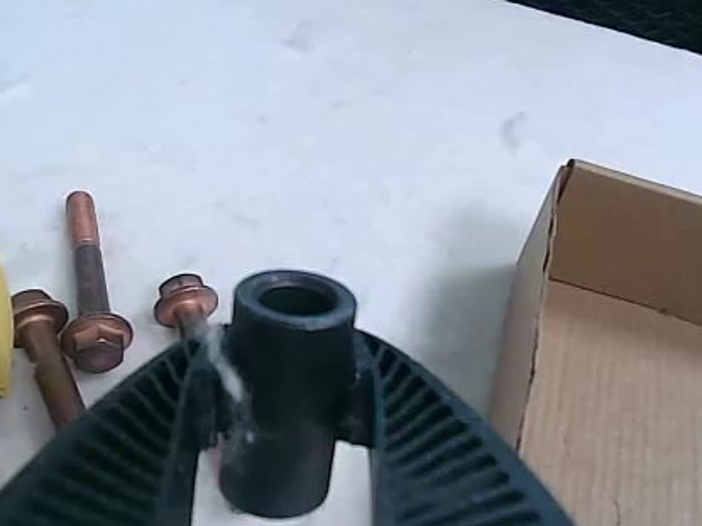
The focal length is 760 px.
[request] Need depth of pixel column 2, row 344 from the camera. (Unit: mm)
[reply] 193
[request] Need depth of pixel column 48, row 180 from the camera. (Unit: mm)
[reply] 283
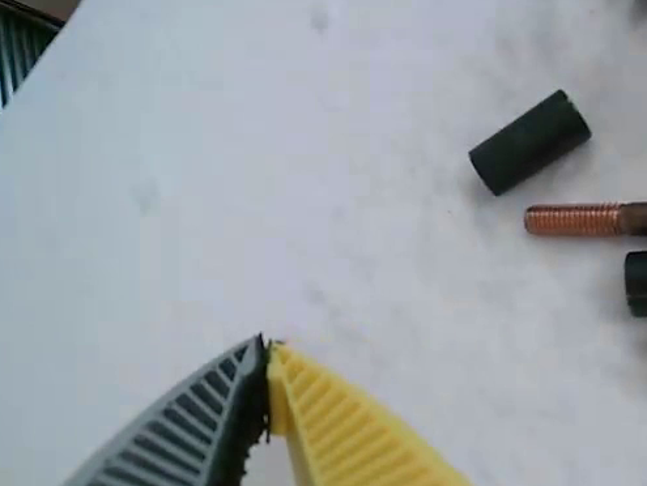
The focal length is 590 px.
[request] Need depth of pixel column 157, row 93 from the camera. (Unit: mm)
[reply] 365
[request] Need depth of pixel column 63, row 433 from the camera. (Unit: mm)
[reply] 322
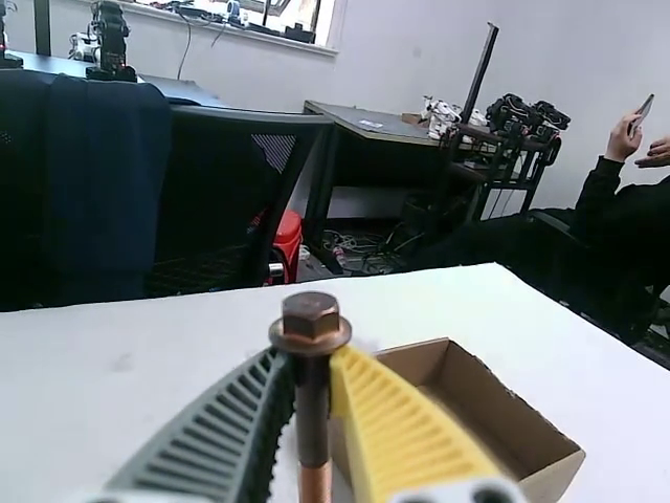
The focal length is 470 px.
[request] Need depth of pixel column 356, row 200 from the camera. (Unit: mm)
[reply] 3048
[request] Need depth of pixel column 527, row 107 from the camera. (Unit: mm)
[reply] 2035
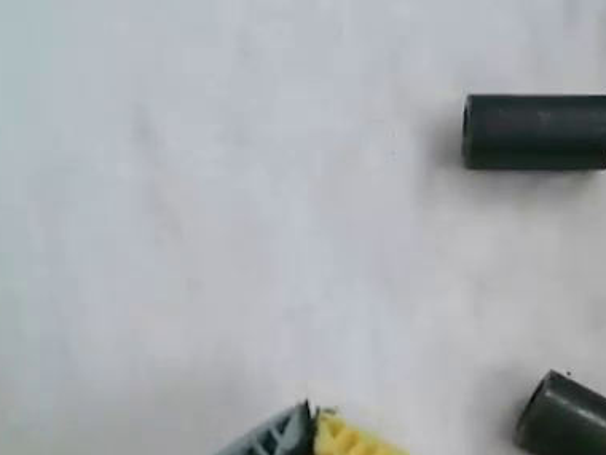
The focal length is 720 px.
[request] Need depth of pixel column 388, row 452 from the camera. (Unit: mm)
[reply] 109
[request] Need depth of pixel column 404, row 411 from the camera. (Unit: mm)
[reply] 156
